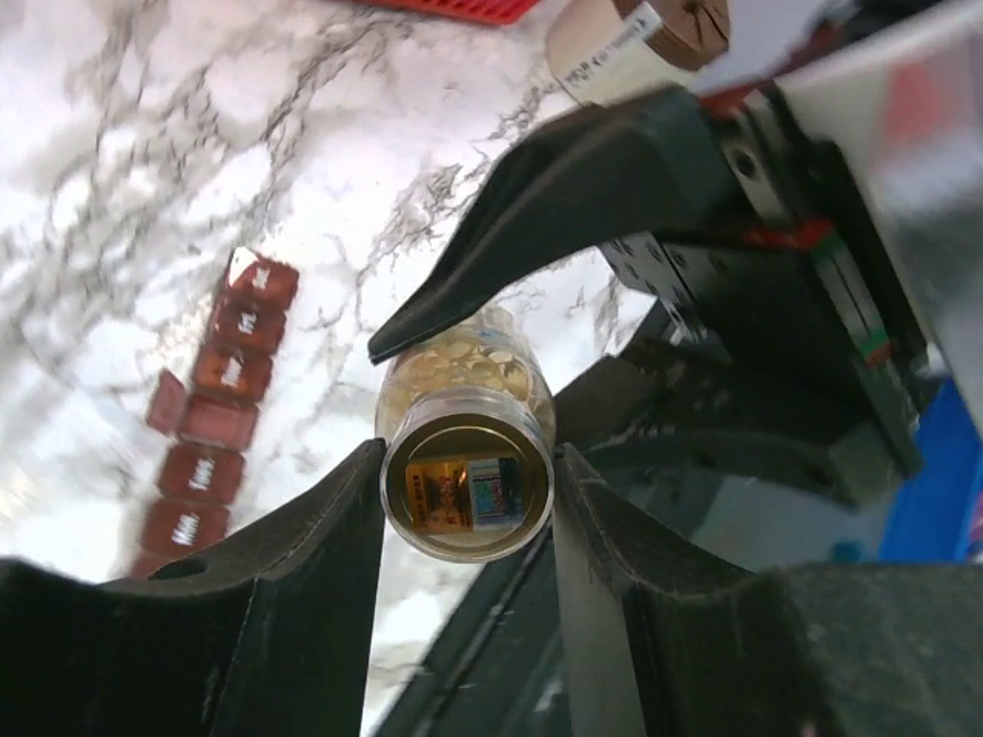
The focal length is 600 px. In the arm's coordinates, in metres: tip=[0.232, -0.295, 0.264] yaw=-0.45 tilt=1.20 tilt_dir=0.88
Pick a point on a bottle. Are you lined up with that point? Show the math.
Bottle: at (466, 418)
Spot straight below the gripper: (469, 451)
Error right in the image ~ -0.011 m
Error up in the image ~ 0.005 m
Image right, in the arm's axes = (cos(yaw), sin(yaw)) = (cos(-0.45), sin(-0.45)) = (0.900, -0.435)
Image up, in the arm's axes = (-sin(yaw), cos(yaw)) = (0.435, 0.900)
Move = error right * image right + error up * image up = -0.011 * (0.900, -0.435) + 0.005 * (0.435, 0.900) = (-0.008, 0.009) m
Target = tip + move = (0.232, -0.295) + (-0.008, 0.009) = (0.224, -0.286) m
Distance to move = sqrt((-0.008)**2 + 0.009**2) = 0.012 m
Lined up (within 0.02 m)? 0.012 < 0.02, so yes
